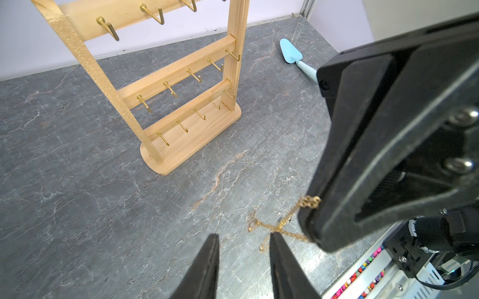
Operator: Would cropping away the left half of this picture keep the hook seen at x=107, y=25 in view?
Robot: no
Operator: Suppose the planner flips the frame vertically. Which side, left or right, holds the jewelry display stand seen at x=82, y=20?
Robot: left
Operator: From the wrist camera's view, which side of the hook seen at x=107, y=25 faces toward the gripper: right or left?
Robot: right
